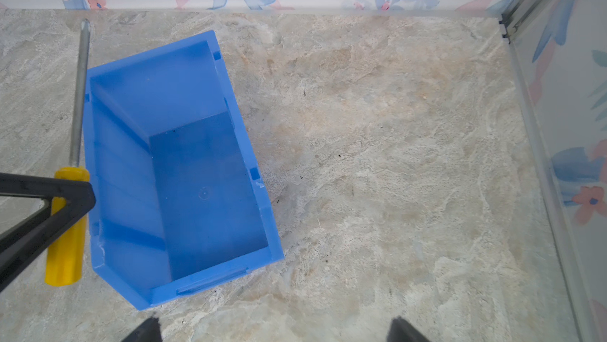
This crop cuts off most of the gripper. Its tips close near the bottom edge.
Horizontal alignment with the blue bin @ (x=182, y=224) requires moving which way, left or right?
Left, I think.
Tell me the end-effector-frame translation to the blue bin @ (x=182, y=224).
Go 12.0 centimeters to the left, 8.9 centimeters down and 20.4 centimeters forward.
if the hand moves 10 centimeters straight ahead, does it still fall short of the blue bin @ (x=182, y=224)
Yes
